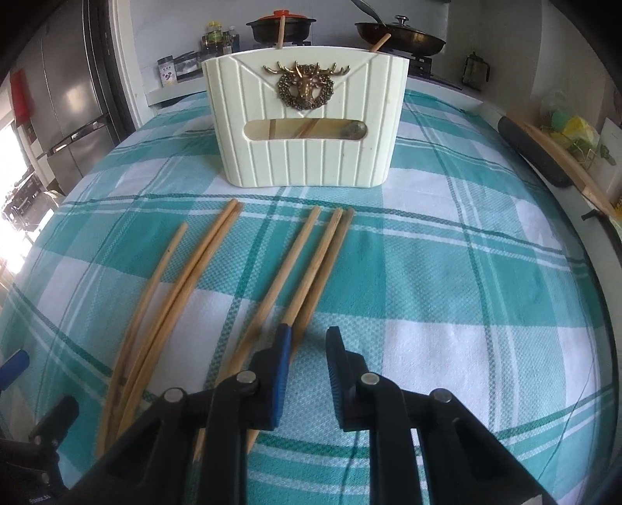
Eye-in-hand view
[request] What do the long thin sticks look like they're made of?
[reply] They look like they're made of wood or bamboo.
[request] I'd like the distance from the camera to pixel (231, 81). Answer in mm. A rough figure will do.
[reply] 124mm
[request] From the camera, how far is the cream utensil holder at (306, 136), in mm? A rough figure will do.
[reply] 166mm
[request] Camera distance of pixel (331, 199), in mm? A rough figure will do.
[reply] 197mm
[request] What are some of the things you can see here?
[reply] Chopsticks, a holder, checked cloth, pans, gripper
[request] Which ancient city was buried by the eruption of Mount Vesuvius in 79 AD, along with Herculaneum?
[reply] Pompeii
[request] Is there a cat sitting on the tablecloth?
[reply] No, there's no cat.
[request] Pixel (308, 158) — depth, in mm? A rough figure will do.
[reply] 183mm
